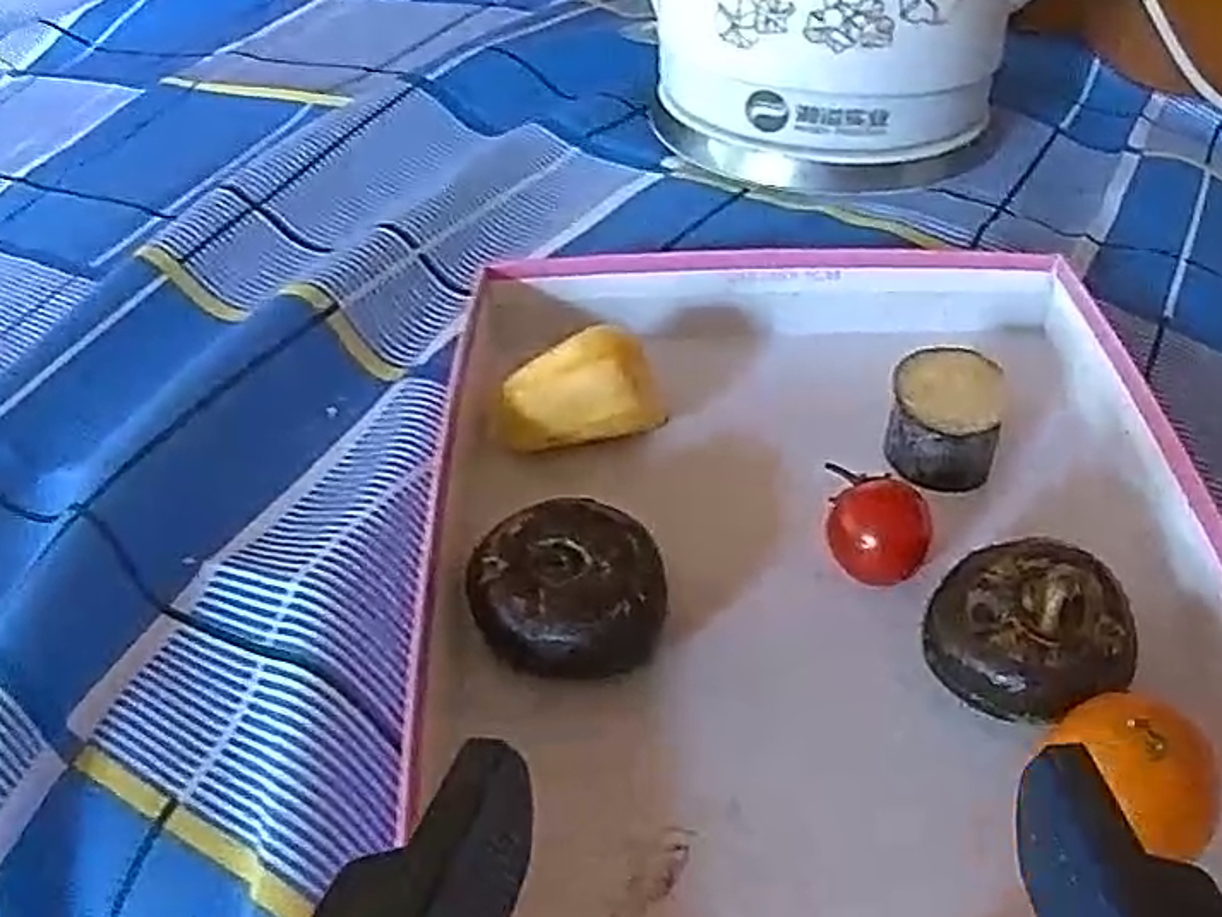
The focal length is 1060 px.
Splitting the image down the middle, would the right piece hold more or less of the cut chunk than the left piece? more
If you stood in front of the camera looking at it, would the cut chunk be on your left? yes
